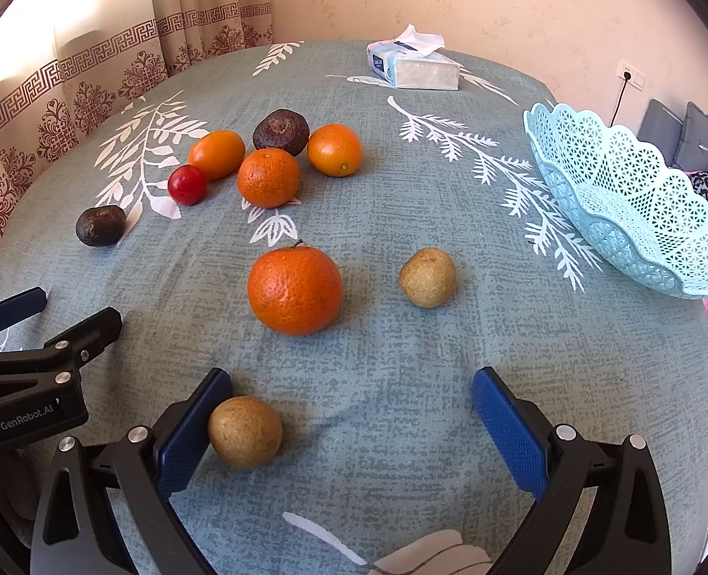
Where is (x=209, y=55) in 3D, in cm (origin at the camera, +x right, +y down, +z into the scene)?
(-42.6, -69.3, 59.6)

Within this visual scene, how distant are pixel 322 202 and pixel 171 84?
52.0cm

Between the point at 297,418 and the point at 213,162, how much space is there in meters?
0.179

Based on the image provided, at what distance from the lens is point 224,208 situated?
0.177m

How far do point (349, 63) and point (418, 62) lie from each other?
0.512 ft

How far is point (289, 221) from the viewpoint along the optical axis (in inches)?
6.60

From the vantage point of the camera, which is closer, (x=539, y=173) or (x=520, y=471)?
(x=520, y=471)

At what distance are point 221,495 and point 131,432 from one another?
45 millimetres

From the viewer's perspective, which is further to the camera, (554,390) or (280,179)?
(280,179)

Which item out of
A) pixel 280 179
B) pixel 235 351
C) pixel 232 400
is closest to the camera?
pixel 232 400

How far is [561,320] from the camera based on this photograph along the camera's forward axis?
12.8 cm

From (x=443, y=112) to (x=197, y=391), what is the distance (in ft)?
1.049

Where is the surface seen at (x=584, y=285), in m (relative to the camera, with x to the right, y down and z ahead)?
(0.142, -0.001, 0.141)

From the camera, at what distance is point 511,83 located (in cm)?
36.8

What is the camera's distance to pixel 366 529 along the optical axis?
0.255 feet

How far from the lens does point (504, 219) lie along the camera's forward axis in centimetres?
17.1

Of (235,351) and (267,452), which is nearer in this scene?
(267,452)

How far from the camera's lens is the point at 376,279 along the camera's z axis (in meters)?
0.143

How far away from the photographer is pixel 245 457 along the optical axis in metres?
0.079

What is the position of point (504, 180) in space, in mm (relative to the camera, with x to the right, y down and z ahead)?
(117, -83, 199)

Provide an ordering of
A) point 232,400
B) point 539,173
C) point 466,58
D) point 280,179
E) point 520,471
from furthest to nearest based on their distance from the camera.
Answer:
1. point 466,58
2. point 539,173
3. point 280,179
4. point 232,400
5. point 520,471

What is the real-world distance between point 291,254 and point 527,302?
4.70 inches

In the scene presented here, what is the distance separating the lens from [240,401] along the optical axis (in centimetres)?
8.8
